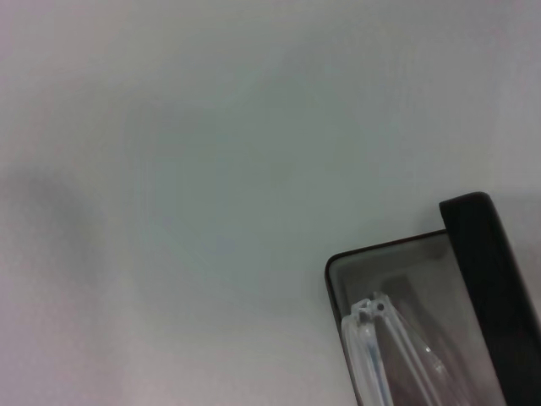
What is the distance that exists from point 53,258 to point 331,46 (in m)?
0.19

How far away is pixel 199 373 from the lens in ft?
0.82

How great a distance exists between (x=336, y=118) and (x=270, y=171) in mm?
47

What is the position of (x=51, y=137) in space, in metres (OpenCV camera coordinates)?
(-0.124, -0.037, 0.286)

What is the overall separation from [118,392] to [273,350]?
3.02 inches

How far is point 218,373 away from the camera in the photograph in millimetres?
251

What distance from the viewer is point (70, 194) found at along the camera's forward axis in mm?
277

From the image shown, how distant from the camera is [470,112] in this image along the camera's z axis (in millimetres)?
276

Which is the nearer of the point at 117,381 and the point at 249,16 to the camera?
the point at 117,381

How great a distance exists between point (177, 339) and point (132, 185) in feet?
0.28

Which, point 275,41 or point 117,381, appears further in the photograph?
point 275,41

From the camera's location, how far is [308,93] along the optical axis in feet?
0.94

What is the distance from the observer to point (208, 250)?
0.876 feet

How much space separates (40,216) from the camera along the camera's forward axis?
0.900ft

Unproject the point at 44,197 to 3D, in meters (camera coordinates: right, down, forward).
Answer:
(-0.124, -0.004, 0.277)

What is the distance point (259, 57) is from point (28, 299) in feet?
0.59

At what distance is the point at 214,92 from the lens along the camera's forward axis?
289 millimetres

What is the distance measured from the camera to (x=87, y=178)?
279 millimetres

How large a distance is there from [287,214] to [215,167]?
47 millimetres

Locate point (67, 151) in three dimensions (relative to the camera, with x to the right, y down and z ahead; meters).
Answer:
(-0.115, -0.029, 0.284)
